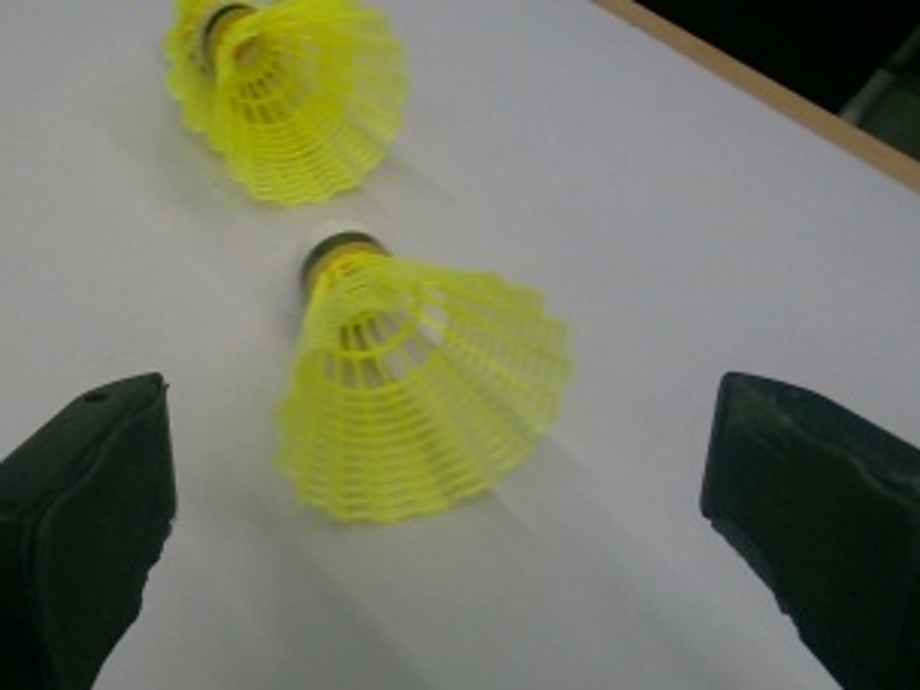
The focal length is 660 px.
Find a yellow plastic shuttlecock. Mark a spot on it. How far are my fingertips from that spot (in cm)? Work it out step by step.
Where the fingertips would meet: pixel (432, 401), depth ≈ 11.2 cm
Yellow plastic shuttlecock: pixel (285, 77), depth ≈ 23.1 cm
Forward = object depth - fingertip depth = 23.1 - 11.2 = 11.9 cm
Right of the fingertips ≈ -4.2 cm
Down from the fingertips ≈ -10.7 cm
Distance = √(forward² + right² + down²) = √(11.9² + (-4.2)² + (-10.7)²) = 16.5 cm
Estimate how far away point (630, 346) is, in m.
0.21
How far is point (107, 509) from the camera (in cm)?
7.3
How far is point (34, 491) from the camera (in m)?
0.06
